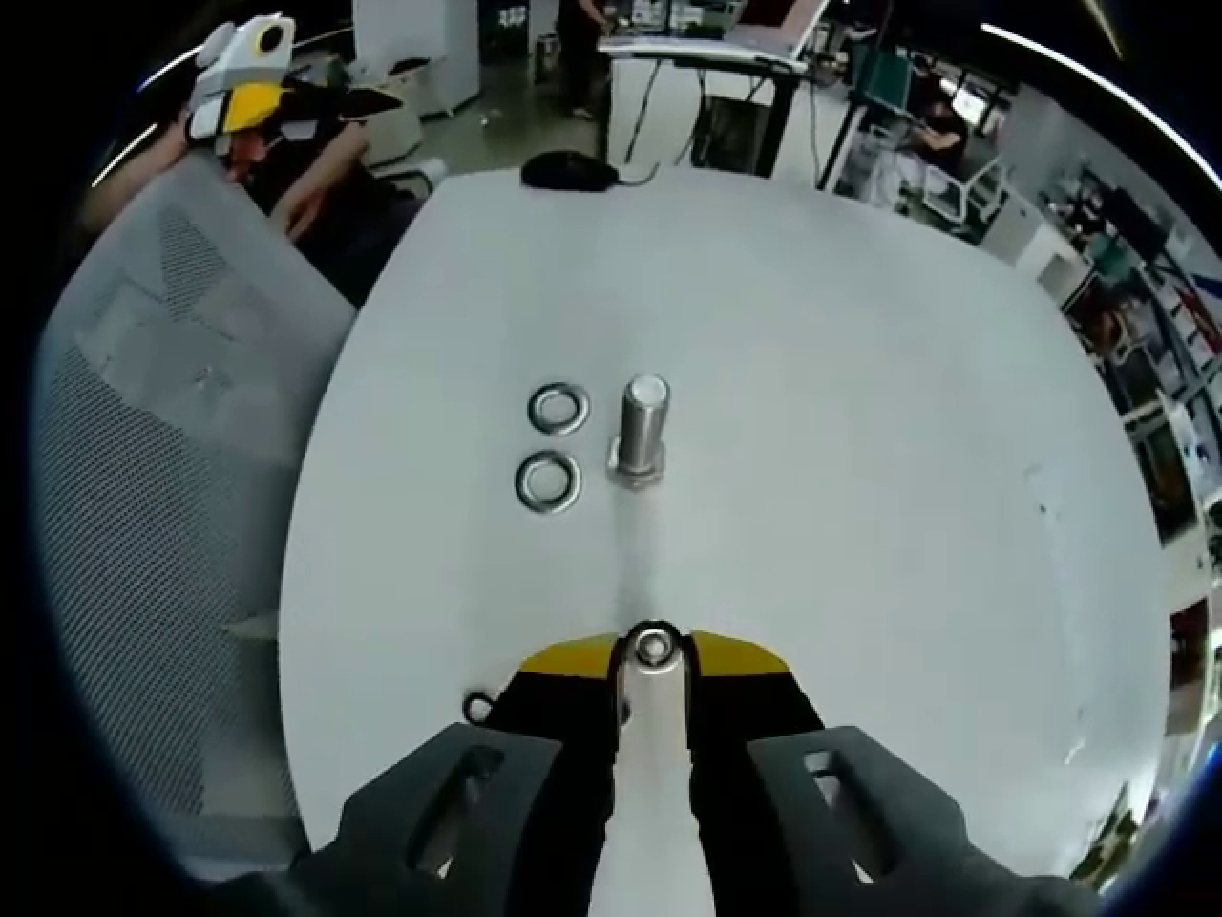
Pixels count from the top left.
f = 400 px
Determine whether the small steel washer at x=562, y=390 is wider than 2 centimetres. Yes or no?
yes

How far is the small steel washer at x=562, y=390 from me, looking through this camera?
23.8 centimetres

